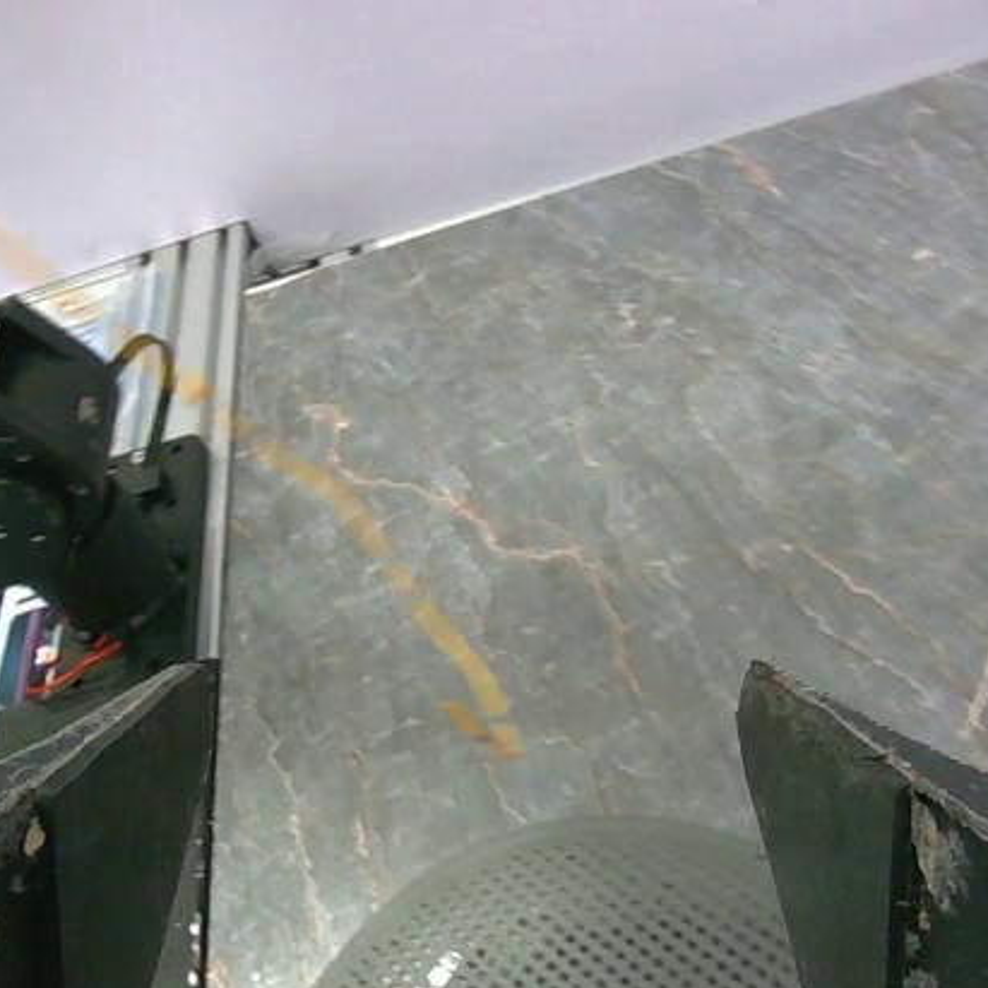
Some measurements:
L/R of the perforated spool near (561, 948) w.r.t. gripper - Right
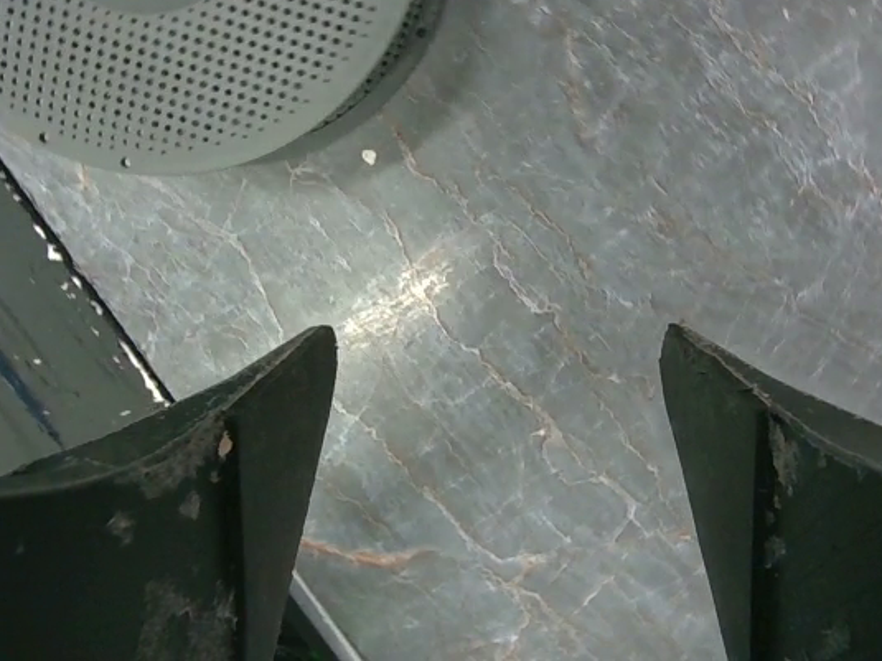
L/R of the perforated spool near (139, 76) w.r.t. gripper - Left
